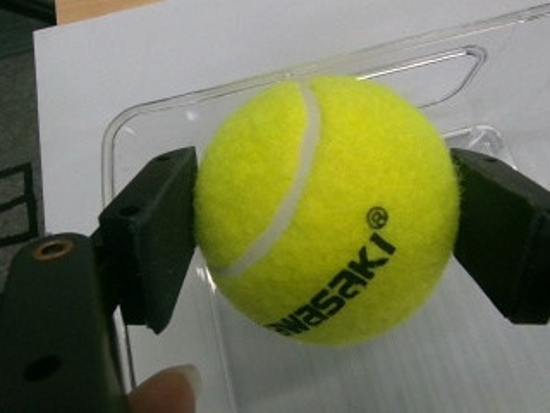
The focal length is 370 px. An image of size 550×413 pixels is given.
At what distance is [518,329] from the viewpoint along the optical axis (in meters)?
0.136

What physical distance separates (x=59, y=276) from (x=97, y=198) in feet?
0.419

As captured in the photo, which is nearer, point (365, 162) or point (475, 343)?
point (365, 162)

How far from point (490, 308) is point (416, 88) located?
0.103 m

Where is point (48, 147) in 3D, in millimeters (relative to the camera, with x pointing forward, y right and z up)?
(198, -117, 31)

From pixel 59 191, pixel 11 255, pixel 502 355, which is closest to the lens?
pixel 502 355

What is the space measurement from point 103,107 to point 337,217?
0.171 m

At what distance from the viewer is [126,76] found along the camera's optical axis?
207mm

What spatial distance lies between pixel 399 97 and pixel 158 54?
161 millimetres

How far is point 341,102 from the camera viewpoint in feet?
0.277

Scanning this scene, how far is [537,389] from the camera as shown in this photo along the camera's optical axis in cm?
13.0

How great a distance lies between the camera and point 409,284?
0.281 ft

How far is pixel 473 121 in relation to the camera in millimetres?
164

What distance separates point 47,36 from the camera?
221 mm

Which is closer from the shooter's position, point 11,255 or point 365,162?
point 365,162

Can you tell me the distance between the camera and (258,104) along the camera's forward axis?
0.299ft

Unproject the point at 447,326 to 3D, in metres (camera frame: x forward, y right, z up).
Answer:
(0.138, 0.066, -0.046)

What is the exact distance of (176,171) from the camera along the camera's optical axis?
0.094 metres

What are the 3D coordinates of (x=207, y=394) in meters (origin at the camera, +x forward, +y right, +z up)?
(0.136, -0.024, -0.068)

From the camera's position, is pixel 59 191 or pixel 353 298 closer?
pixel 353 298

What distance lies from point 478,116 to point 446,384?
0.116 meters

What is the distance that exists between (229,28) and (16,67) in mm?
1117

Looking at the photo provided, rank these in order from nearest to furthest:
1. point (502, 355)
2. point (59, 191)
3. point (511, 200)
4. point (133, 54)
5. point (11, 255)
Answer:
point (511, 200), point (502, 355), point (59, 191), point (133, 54), point (11, 255)
